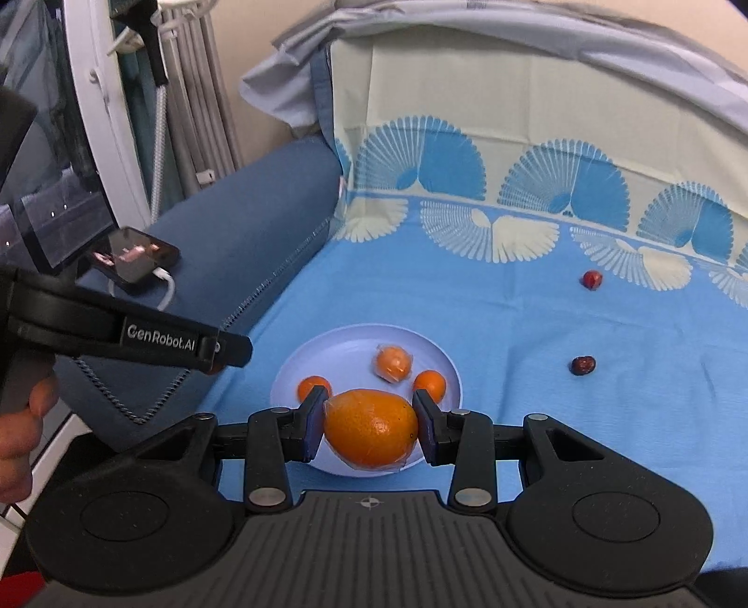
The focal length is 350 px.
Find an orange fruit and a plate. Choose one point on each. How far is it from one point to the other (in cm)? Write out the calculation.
Orange fruit: pixel (370, 427), depth ≈ 11.4 cm
Plate: pixel (339, 355), depth ≈ 41.2 cm
Gap across the image ≈ 4.0 cm
Depth gap = 41.2 - 11.4 = 29.8 cm
Straight-line distance = sqrt(gap across the image^2 + depth gap^2) = sqrt(4.0^2 + 29.8^2) = 30.1 cm
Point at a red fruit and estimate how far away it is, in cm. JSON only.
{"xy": [593, 279], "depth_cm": 45.3}
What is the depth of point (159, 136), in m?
0.612
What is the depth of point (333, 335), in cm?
41.9
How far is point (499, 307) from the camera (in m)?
0.463
